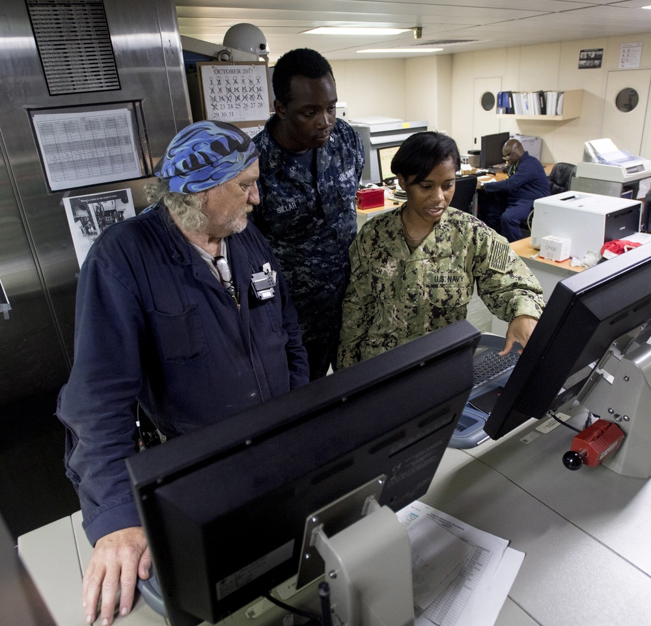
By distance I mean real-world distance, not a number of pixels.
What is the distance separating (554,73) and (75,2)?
5885 mm

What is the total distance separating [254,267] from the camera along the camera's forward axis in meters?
1.32

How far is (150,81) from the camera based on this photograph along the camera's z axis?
5.84ft

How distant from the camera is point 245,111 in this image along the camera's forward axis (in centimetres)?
218

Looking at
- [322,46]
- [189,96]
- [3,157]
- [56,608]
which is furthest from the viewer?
[322,46]

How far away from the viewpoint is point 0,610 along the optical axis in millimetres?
1336

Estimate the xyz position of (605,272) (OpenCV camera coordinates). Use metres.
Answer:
(0.53, -0.08, 0.93)

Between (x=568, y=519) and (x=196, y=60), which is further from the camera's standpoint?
(x=196, y=60)

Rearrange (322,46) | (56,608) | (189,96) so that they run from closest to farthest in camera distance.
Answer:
(56,608) → (189,96) → (322,46)

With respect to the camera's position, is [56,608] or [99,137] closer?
[56,608]

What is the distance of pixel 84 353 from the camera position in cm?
102

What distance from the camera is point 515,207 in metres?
4.75

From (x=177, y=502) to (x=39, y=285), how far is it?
5.01ft

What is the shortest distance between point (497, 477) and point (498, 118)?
264 inches

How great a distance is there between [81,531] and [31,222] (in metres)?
1.10

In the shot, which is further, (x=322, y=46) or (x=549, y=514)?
(x=322, y=46)

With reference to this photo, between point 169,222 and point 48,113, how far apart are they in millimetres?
799

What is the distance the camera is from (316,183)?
182 cm

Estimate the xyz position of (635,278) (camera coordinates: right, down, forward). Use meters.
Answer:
(0.61, -0.07, 0.97)

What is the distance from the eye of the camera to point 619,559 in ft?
3.01

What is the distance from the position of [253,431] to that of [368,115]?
755 cm

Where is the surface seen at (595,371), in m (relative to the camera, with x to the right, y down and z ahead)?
(0.59, 0.13, 1.08)

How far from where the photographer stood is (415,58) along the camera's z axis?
7.27 m
